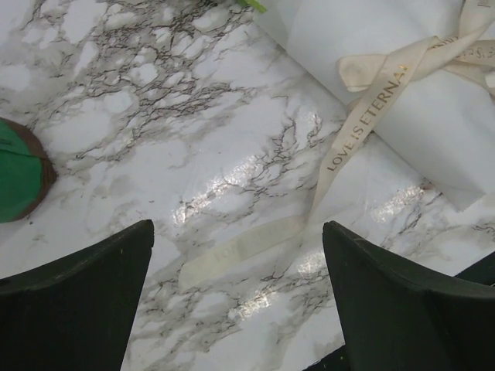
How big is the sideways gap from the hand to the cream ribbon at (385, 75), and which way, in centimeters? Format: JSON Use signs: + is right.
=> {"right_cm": 11.9}
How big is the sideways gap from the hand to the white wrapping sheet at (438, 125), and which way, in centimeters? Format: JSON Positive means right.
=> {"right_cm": 16.8}
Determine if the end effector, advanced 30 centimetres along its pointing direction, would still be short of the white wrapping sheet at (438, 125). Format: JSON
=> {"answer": false}
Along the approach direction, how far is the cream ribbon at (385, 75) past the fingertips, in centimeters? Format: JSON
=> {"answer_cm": 15.1}
